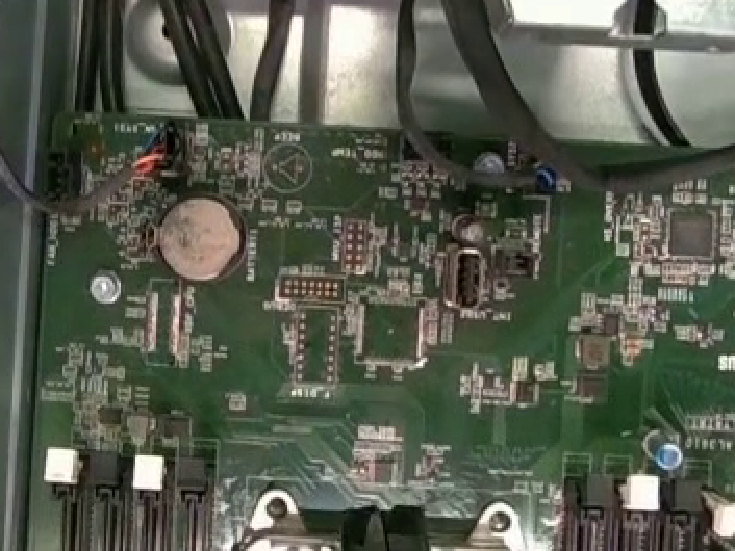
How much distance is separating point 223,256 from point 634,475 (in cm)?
10.9

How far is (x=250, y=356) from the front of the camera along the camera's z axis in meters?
0.211

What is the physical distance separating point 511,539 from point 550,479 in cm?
1.8

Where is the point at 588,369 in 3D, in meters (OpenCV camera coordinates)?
(0.056, 0.023, 0.214)

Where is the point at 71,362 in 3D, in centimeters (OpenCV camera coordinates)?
(-7.5, 2.2, 21.0)

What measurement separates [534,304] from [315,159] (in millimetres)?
66

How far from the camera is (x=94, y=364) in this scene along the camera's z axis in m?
0.210

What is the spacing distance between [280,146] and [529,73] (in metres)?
0.071

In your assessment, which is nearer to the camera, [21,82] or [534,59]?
[21,82]

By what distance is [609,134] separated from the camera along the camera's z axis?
8.74 inches

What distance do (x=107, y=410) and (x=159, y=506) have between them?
27 millimetres

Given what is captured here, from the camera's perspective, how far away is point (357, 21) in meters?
0.218

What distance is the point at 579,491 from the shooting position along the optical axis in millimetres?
208

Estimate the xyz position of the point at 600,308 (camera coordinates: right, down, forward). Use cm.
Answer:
(5.9, 0.8, 21.3)

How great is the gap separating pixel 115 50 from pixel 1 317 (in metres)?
0.078

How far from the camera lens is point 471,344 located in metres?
0.212

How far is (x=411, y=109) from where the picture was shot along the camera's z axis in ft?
0.683

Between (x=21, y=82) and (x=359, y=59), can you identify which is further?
(x=359, y=59)

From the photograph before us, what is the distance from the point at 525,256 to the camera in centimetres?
21.0

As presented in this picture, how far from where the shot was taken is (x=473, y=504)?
21.5 centimetres
